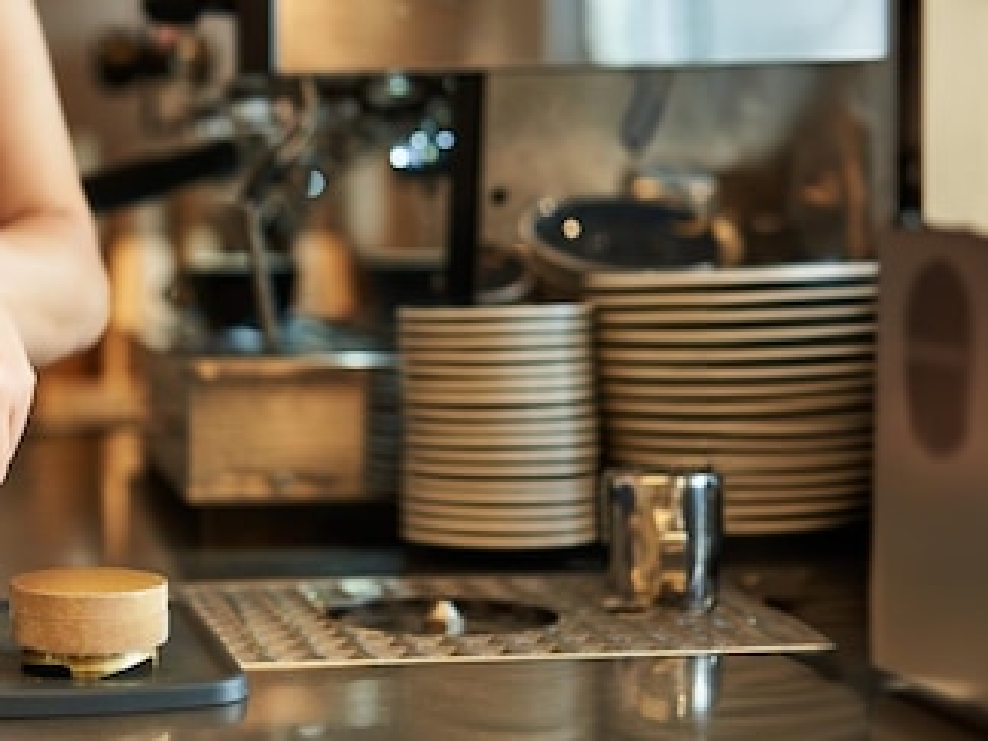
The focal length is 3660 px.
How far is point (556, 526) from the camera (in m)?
2.18
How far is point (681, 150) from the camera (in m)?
2.38
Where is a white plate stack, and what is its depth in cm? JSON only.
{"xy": [745, 385], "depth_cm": 215.4}
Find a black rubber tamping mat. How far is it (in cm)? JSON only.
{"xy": [65, 696], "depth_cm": 169.4}
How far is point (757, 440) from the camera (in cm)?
216.0
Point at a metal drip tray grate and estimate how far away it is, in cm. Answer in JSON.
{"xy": [565, 635], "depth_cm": 190.1}
